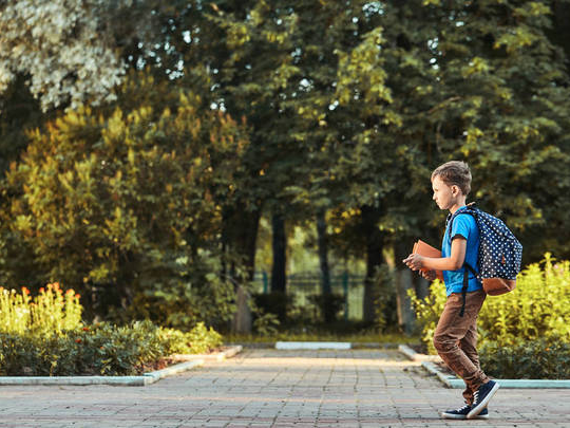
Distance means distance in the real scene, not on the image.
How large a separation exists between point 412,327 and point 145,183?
793 centimetres

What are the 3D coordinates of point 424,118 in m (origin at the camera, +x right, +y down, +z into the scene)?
(3.08, -2.09, 20.29)

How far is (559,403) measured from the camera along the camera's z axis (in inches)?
327

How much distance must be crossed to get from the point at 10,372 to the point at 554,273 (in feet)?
29.8

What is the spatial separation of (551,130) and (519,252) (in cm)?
1429

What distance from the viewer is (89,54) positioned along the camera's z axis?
752 inches

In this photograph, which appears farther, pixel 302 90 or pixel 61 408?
pixel 302 90

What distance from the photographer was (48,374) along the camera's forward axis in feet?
36.4

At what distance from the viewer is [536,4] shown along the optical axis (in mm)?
20593

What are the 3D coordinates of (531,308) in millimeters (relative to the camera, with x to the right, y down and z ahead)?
(3585, 1366, 13382)

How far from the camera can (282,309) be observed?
27737mm

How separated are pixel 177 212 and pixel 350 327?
9.75m

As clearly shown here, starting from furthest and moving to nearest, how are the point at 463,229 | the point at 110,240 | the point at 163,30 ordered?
the point at 163,30, the point at 110,240, the point at 463,229

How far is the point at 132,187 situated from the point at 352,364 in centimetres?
601

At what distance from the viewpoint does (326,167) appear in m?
20.8

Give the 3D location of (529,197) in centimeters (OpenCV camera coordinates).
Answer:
(561, -39, 2111)

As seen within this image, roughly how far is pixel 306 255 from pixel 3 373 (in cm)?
5143

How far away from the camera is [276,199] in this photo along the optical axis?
21.6 meters

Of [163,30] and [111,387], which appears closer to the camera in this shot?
[111,387]

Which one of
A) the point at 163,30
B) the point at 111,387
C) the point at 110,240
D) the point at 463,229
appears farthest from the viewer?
the point at 163,30

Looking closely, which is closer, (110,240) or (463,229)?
(463,229)

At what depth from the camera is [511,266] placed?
679 centimetres

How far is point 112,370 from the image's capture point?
1117 centimetres
